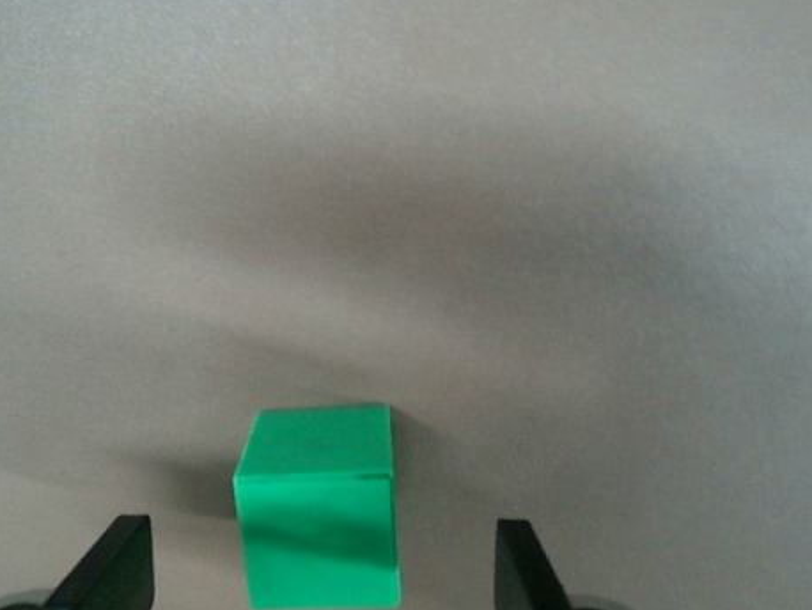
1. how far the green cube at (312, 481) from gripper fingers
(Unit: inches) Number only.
1.5
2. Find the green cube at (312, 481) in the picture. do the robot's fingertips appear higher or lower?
lower
